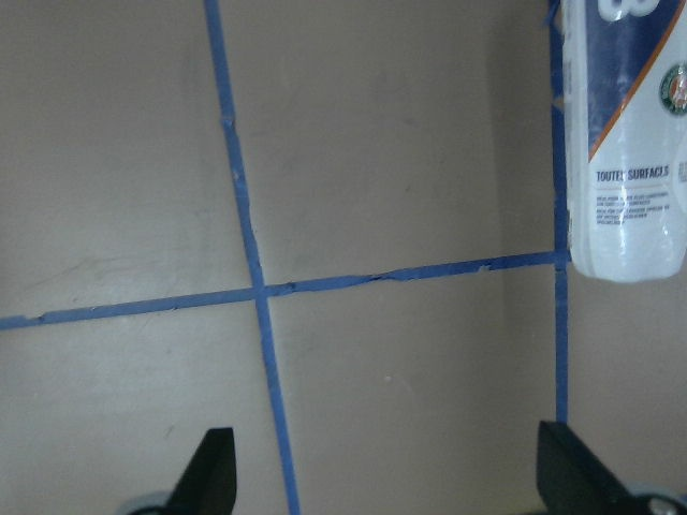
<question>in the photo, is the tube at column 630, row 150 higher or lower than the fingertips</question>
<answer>higher</answer>
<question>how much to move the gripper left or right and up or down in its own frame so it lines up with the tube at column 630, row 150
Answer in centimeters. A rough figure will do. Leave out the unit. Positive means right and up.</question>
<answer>16, 11</answer>
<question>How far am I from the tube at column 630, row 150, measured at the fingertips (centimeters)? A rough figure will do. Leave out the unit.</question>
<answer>25</answer>
